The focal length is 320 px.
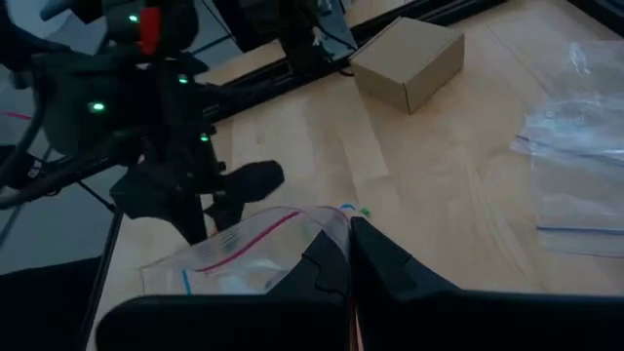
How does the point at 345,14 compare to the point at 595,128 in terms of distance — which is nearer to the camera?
the point at 595,128

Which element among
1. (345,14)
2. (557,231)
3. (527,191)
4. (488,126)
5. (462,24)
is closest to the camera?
(557,231)

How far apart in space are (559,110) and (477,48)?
0.151 metres

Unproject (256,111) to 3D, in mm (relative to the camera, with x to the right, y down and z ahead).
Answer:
(-99, -111, 540)

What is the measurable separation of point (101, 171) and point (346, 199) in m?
0.520

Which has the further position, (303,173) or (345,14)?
(345,14)

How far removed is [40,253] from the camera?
1.589m

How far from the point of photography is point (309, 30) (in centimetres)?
47.5

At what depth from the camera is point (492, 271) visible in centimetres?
27.7

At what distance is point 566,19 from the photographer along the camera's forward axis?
1.340 ft

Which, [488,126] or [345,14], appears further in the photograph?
[345,14]

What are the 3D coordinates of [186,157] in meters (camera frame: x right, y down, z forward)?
(-0.121, -0.018, 0.298)

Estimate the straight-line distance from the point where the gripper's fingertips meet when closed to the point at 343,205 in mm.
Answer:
265

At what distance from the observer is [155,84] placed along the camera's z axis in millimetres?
290

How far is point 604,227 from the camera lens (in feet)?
0.870

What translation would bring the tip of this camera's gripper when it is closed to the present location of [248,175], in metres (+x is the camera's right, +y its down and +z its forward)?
(-0.073, -0.019, 0.188)

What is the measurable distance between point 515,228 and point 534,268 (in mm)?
38

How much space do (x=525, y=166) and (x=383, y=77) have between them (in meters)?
0.188

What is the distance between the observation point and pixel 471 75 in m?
0.414

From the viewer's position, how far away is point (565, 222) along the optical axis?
27.8cm

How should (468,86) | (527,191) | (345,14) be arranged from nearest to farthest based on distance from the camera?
(527,191) < (468,86) < (345,14)

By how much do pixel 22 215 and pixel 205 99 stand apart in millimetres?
2103

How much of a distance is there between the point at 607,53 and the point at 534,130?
0.123 meters

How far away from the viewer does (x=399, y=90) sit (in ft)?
1.286

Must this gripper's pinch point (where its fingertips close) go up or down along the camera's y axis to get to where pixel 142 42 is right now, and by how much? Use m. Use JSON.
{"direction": "up", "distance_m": 0.132}

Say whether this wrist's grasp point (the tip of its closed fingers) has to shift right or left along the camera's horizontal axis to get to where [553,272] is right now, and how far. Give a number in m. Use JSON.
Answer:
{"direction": "right", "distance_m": 0.188}

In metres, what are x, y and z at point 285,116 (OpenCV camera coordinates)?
(-0.047, -0.096, 0.506)
